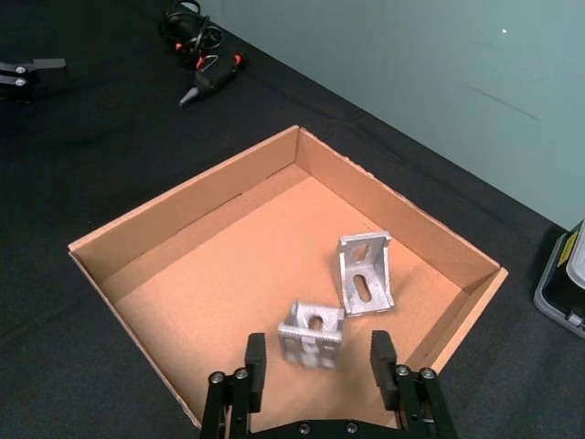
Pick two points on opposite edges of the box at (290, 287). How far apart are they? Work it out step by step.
Actual size ≈ 20.6 cm
Edge pixels: (164, 381), (408, 201)
Size in pixels = sqrt((408 - 164)^2 + (381 - 201)^2) = 303 px
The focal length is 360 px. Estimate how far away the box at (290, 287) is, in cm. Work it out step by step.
Distance = focal length * actual size / size in pixels = 360 * 20.6 / 303 = 24.5 cm
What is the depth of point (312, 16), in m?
0.718
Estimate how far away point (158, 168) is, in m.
0.320
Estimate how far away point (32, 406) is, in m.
0.196
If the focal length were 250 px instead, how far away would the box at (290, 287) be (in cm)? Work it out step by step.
Distance = focal length * actual size / size in pixels = 250 * 20.6 / 303 = 17.0 cm
